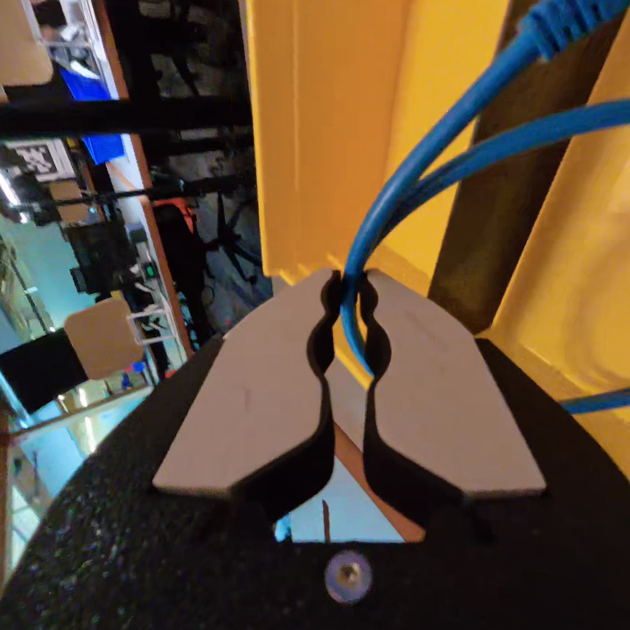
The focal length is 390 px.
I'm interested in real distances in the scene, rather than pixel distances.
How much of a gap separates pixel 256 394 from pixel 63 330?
1771mm

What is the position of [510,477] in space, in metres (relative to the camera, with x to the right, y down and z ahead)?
(0.033, 0.026, 0.062)

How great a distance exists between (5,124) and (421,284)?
1.933ft

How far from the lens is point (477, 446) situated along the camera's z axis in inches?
2.65

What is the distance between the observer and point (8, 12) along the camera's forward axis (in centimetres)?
115.3

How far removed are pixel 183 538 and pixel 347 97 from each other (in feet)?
0.86

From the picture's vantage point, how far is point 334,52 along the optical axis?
0.23 m

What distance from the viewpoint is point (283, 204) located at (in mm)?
279

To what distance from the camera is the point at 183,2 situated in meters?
1.95

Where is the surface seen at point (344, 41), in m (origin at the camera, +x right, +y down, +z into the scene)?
(0.019, -0.163, 0.229)

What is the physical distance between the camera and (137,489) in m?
0.07

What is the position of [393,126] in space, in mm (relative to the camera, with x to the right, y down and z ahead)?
(58, -137, 276)

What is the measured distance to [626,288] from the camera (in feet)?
0.58

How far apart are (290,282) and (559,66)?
0.21m

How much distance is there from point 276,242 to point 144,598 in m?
0.26

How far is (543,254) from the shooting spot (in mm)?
209

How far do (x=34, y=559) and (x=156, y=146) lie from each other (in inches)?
72.44

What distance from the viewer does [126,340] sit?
69.83 inches
